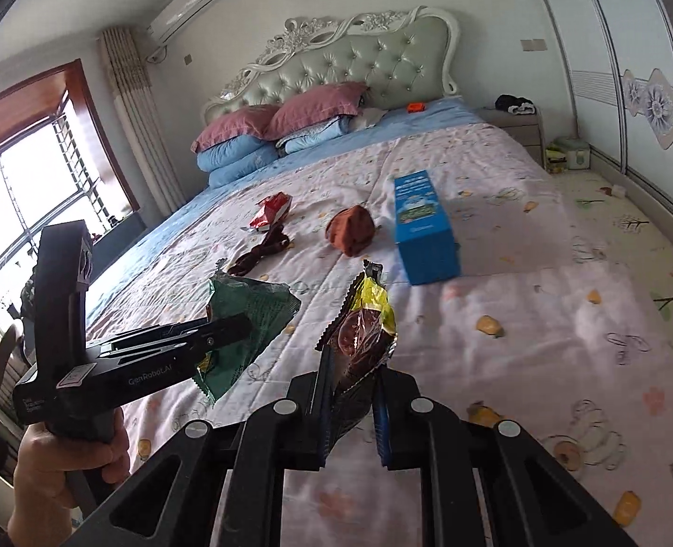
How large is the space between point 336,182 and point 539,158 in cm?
150.7

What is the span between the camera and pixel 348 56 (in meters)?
1.523

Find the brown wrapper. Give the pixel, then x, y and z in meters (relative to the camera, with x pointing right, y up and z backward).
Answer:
(364,336), at (0.010, -0.023, -0.104)

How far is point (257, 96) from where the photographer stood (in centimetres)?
186.1

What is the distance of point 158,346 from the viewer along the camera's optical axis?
0.454ft

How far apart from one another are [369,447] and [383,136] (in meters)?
1.095

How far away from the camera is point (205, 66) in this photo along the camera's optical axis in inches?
71.33

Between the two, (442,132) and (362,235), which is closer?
(362,235)

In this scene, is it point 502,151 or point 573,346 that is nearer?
point 573,346

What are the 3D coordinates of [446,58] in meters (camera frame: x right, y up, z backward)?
(0.673, 1.363, -1.348)

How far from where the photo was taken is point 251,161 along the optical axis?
1648 mm

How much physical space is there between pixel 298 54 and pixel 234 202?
1.513m

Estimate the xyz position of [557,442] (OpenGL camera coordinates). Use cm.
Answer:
(10.8, -8.2, -9.1)

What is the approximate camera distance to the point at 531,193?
0.964 feet

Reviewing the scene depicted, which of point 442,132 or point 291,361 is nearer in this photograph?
point 291,361

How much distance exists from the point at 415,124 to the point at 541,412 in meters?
1.154

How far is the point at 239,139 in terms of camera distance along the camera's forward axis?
5.213 ft

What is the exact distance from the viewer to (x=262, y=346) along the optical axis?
19.9cm
